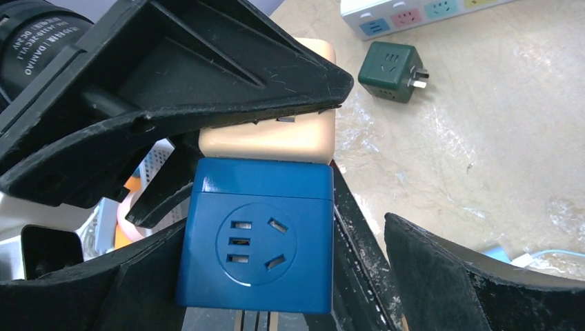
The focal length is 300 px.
Question: Locate the blue cube socket in 3D relative to the camera. Output x, y, z in centimeters, where the axes are x right, y down, z forward.
Answer: (-1.5, 3.3, 11.0)

